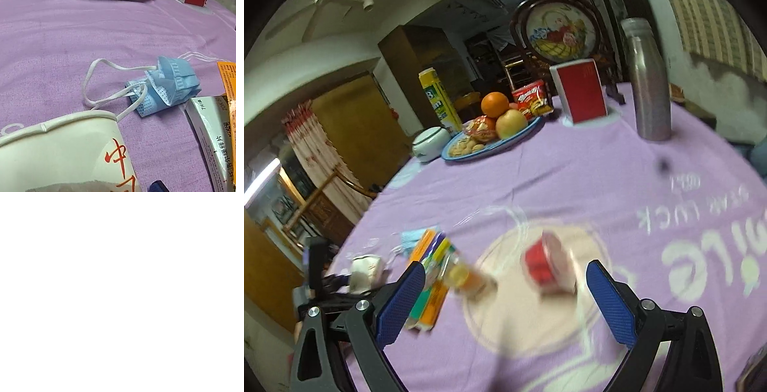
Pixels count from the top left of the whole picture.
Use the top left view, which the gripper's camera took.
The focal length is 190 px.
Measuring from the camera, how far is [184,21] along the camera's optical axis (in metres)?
0.333

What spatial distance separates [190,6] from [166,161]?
0.462 metres

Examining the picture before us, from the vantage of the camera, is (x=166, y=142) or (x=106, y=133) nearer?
(x=106, y=133)

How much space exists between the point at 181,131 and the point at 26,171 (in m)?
0.125

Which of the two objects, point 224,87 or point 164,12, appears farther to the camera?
point 164,12

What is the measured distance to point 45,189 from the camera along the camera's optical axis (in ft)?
0.212

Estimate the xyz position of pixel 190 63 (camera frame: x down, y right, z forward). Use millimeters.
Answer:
(-44, 94, 227)

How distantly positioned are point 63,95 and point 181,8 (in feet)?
1.275

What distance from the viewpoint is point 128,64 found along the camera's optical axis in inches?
7.72

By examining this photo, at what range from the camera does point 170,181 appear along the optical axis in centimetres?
12.0

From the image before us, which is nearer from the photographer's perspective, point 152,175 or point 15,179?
point 15,179

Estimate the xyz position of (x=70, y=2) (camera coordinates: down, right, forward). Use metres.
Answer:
(-0.175, -0.074, 0.307)

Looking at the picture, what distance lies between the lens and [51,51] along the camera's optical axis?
7.53 inches

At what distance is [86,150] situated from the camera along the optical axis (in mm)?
79

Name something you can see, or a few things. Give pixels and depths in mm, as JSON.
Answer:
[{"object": "white medicine box", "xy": [214, 156], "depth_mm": 123}, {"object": "purple table", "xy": [17, 58], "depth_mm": 177}, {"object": "crumpled blue face mask", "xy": [168, 86], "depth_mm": 145}]

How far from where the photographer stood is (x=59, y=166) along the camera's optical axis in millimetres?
72

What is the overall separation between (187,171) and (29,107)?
13.4cm

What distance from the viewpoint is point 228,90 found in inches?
5.44
